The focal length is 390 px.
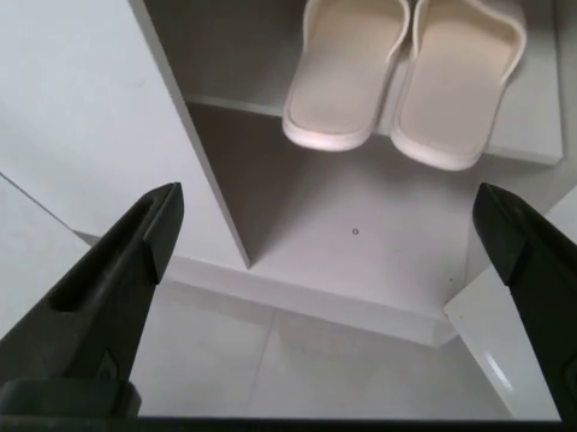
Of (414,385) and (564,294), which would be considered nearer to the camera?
(564,294)

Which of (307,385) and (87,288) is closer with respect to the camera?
(87,288)

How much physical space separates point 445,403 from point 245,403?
0.30 m

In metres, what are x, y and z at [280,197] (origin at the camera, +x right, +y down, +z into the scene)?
(-0.011, -0.027, 0.560)

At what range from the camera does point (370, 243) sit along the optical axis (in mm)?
517

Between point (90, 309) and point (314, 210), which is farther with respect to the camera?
point (314, 210)

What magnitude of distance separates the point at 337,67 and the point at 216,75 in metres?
0.11

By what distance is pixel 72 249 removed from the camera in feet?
2.38

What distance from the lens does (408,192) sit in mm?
541

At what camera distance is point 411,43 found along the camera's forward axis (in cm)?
36.2

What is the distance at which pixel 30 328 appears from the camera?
74mm

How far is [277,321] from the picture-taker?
2.110 ft

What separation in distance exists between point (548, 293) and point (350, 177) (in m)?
0.48

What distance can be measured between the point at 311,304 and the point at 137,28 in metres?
0.49

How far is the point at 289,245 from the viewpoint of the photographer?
0.53 m

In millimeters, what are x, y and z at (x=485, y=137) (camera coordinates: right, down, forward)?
(157, -63, 305)

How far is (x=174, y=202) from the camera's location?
12.4 cm

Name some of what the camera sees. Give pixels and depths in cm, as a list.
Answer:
- cream slippers (447, 90): 33.0 cm
